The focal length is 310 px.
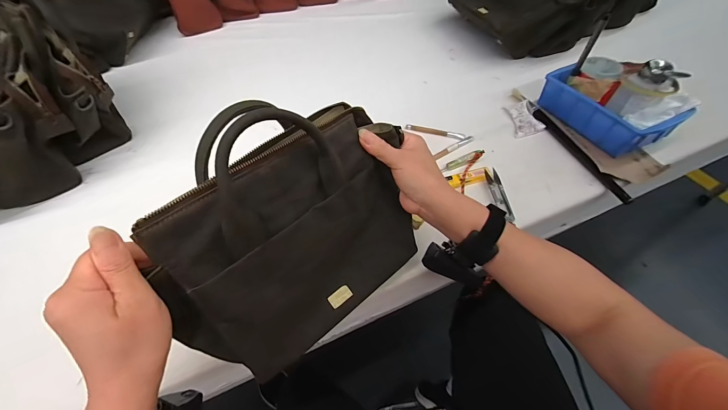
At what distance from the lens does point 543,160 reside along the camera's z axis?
20.87 inches

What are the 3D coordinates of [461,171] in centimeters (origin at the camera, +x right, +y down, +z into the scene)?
(16.1, -5.6, 50.5)

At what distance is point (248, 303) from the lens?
0.947ft

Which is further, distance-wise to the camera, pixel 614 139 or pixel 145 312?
pixel 614 139

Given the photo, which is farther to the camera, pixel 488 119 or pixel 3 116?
pixel 488 119

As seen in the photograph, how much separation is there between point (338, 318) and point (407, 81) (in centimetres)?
58.3

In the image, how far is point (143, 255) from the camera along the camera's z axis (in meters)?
0.242

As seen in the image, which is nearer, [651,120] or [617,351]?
[617,351]

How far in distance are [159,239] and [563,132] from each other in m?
0.635

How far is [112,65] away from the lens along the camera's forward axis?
742 millimetres

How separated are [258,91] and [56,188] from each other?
0.429 m

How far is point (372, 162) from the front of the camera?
365mm

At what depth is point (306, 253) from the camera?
13.20 inches

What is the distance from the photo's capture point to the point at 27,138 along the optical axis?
46.2cm

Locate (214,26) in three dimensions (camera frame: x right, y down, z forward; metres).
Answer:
(-0.407, -0.485, 0.837)

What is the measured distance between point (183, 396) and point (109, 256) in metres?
0.149

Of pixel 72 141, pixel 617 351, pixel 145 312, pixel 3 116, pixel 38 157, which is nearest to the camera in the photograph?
pixel 145 312

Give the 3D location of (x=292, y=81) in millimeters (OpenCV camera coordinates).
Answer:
(-181, -312, 778)

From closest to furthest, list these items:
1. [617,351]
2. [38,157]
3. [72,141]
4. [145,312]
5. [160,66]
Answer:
[145,312] → [617,351] → [38,157] → [72,141] → [160,66]

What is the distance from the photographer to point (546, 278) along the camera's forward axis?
1.054 ft

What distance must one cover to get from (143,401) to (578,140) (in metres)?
0.671

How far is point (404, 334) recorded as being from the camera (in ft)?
3.308

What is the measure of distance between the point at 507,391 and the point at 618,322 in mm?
497
